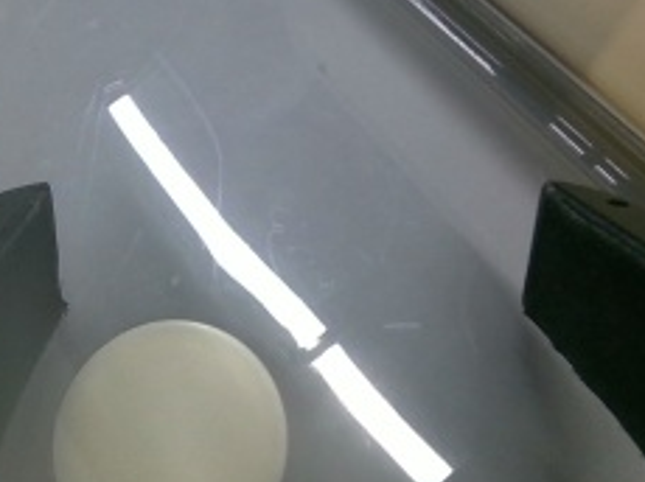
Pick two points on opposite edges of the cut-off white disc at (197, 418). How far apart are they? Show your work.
True size ≈ 3.6 cm
Edge pixels: (57, 418), (284, 418)
Size in pixels = 284 - 57 = 227 px
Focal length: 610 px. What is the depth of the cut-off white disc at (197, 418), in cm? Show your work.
Distance = focal length * true size / size in pixels = 610 * 3.6 / 227 = 9.7 cm
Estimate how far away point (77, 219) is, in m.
0.12
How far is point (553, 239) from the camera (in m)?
0.08
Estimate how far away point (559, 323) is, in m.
0.08
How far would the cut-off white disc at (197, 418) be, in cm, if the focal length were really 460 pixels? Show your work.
Distance = focal length * true size / size in pixels = 460 * 3.6 / 227 = 7.3 cm
